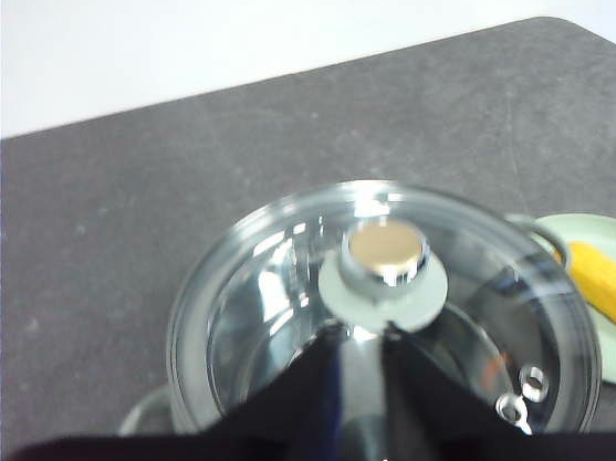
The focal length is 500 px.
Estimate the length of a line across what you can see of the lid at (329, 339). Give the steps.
Real size ≈ 23.8 cm
Endpoints: (170, 381), (567, 278)
Size in the image = √((567 - 170)² + (381 - 278)²) = 410 px
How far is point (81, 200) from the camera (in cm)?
57.2
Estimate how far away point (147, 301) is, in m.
0.472
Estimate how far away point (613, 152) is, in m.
0.652
